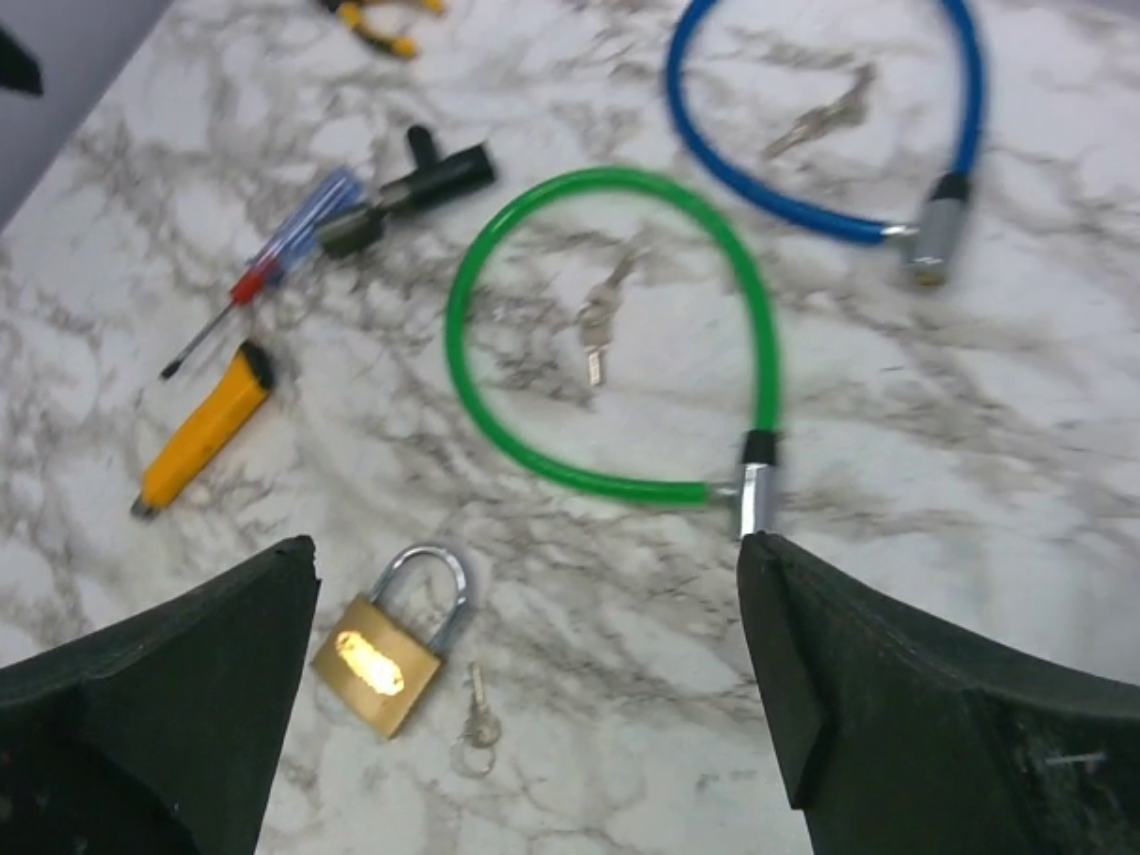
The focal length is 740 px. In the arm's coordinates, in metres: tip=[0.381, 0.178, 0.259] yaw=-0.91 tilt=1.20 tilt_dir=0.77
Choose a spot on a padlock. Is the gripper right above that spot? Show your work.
Padlock: at (380, 671)
Where the gripper would land: (687, 636)
Gap right in the image ~ -0.165 m
Gap up in the image ~ -0.015 m
Image right, in the arm's axes = (cos(yaw), sin(yaw)) = (cos(-0.91), sin(-0.91)) = (0.614, -0.790)
Image up, in the arm's axes = (-sin(yaw), cos(yaw)) = (0.790, 0.614)
Move = gap right * image right + gap up * image up = -0.165 * (0.614, -0.790) + (-0.015) * (0.790, 0.614) = (-0.113, 0.121) m
New position = tip + move = (0.381, 0.178) + (-0.113, 0.121) = (0.268, 0.299) m
Distance to move = sqrt((-0.113)**2 + 0.121**2) = 0.166 m
Lined up (within 0.02 m)? 0.166 >= 0.02, so no
